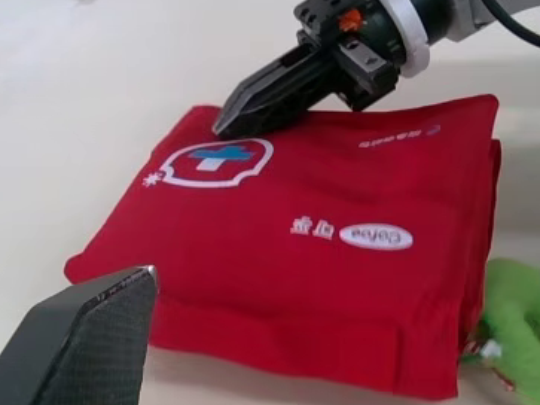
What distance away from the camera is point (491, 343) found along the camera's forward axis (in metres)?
0.22

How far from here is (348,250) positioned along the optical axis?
0.771ft

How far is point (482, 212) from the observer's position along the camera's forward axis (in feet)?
0.80

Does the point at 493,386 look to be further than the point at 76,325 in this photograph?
Yes

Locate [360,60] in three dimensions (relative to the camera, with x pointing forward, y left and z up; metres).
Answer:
(0.293, -0.045, 0.071)

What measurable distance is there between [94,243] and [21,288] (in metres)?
0.08

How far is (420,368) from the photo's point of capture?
0.657 ft

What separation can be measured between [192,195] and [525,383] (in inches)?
6.63

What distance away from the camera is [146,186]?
305 mm

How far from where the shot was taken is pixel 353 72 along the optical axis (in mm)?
301

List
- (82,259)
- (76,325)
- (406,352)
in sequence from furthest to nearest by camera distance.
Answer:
(82,259) → (406,352) → (76,325)

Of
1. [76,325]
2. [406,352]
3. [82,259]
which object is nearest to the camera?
[76,325]

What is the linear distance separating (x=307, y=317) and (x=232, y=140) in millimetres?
137

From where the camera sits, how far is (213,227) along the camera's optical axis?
0.27 metres

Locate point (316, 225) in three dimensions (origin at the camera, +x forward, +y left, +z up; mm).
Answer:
(250, -20, -10)

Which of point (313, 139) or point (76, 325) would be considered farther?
point (313, 139)

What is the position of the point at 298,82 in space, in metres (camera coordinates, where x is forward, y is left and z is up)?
(0.313, -0.015, 0.063)

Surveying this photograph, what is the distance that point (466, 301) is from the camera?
21.7 centimetres

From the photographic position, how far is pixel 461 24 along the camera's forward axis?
311 millimetres

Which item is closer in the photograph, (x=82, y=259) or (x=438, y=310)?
(x=438, y=310)

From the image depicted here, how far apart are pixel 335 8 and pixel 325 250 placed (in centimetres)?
13.7

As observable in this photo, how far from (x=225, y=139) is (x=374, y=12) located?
0.339ft
